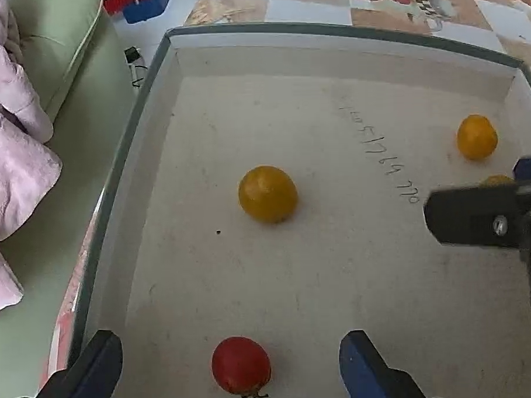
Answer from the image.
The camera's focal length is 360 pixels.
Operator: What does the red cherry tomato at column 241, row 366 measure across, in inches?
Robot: approximately 0.8 inches
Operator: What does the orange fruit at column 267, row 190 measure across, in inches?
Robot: approximately 0.9 inches
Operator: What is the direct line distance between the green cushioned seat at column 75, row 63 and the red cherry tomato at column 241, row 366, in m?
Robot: approximately 0.640 metres
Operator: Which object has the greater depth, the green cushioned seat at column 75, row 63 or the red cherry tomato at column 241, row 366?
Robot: the green cushioned seat
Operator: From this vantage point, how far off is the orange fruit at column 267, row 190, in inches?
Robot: approximately 5.5 inches
